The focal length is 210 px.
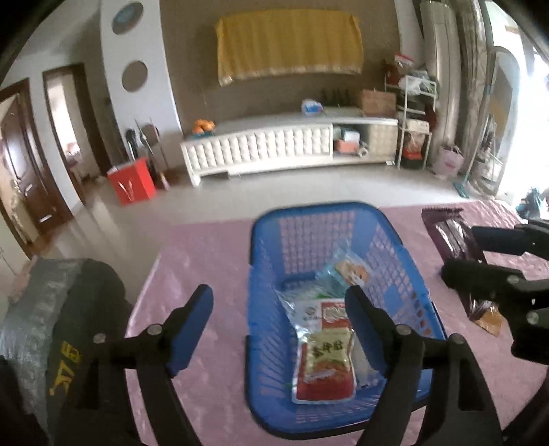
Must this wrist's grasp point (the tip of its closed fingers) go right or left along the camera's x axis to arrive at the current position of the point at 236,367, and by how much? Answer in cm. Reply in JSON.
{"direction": "left", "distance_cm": 5.7}

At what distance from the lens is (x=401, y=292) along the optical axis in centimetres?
20.9

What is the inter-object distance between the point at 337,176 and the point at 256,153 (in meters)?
0.633

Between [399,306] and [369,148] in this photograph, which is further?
[369,148]

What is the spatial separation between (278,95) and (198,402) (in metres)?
1.880

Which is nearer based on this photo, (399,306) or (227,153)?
(399,306)

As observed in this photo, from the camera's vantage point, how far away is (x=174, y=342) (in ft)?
0.215

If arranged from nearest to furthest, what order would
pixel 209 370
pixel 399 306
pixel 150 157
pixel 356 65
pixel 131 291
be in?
1. pixel 399 306
2. pixel 209 370
3. pixel 131 291
4. pixel 356 65
5. pixel 150 157

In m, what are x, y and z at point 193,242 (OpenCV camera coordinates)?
(-0.189, 0.027, 0.445)

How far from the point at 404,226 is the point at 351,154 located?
4.312ft

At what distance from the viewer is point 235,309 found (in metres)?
0.318

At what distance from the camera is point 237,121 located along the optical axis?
1.553 m

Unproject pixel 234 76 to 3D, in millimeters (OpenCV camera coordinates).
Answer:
(-341, -1210, 1300)

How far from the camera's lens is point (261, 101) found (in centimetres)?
152.3

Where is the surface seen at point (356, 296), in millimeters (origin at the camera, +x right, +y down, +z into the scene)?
(39, 33, 96)

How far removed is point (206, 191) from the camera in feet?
5.089

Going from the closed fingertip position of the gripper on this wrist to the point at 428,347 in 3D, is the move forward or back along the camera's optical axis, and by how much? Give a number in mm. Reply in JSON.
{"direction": "back", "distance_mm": 73}

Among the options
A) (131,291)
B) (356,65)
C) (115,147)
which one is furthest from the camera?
(115,147)

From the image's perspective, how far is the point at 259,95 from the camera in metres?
1.485

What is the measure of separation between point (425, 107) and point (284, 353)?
75.57 inches

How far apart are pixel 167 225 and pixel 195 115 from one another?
103.3 cm

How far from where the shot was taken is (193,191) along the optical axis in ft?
5.170

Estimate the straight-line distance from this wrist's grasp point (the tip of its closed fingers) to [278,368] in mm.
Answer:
145

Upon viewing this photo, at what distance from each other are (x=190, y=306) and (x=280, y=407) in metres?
0.159

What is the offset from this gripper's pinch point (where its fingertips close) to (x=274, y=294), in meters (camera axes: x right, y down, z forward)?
(-0.005, 0.055, 0.155)

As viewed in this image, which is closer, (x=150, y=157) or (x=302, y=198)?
(x=302, y=198)

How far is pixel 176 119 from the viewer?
153.4 centimetres
